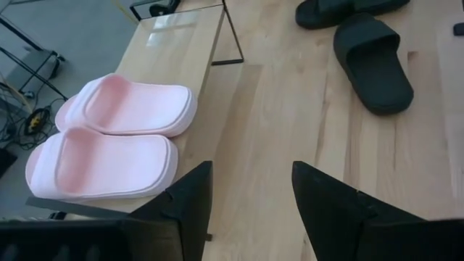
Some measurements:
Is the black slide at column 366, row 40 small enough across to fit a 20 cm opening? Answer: yes
